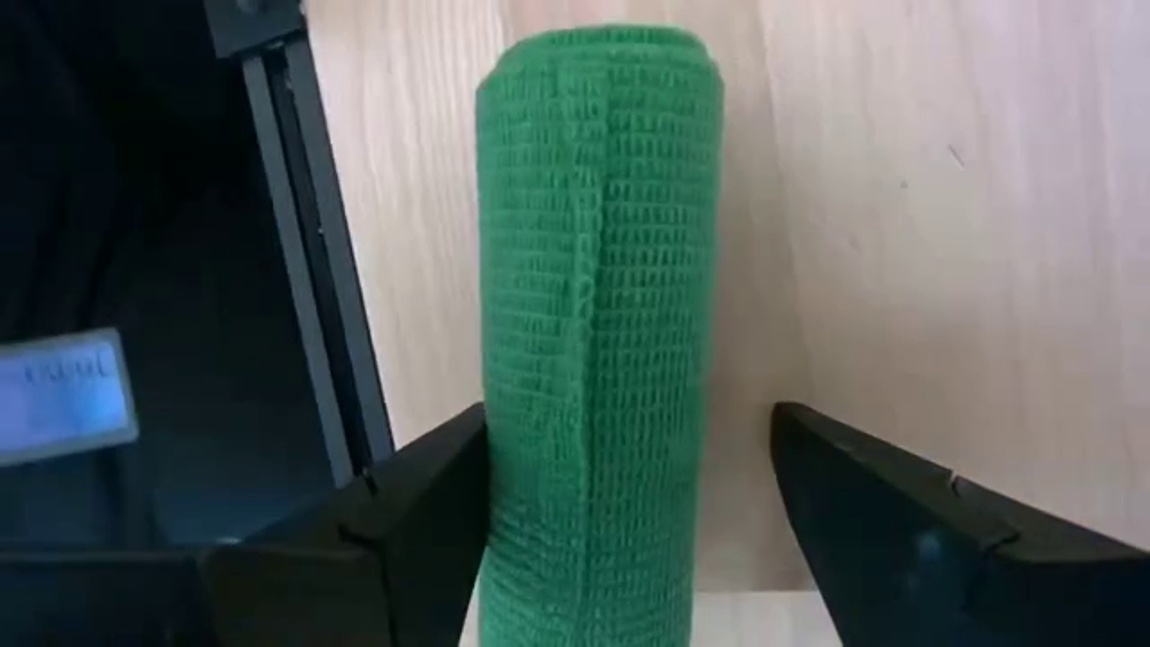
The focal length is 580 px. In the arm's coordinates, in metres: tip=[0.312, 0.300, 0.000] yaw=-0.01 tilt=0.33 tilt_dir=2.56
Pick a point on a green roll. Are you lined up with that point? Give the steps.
Green roll: at (593, 308)
Where the gripper would land: (633, 424)
Offset right in the image ≈ 0.000 m
Offset up in the image ≈ 0.026 m
Image right, in the arm's axes = (cos(yaw), sin(yaw)) = (cos(-0.01), sin(-0.01)) = (1.000, -0.010)
Image up, in the arm's axes = (-sin(yaw), cos(yaw)) = (0.010, 1.000)
Move = offset right * image right + offset up * image up = 0.000 * (1.000, -0.010) + 0.026 * (0.010, 1.000) = (0.000, 0.026) m
Target = tip + move = (0.312, 0.300) + (0.000, 0.026) = (0.312, 0.326) m
Length of the move = sqrt(0.000^2 + 0.026^2) = 0.026 m
Lined up (within 0.02 m)? 0.026 >= 0.02, so no
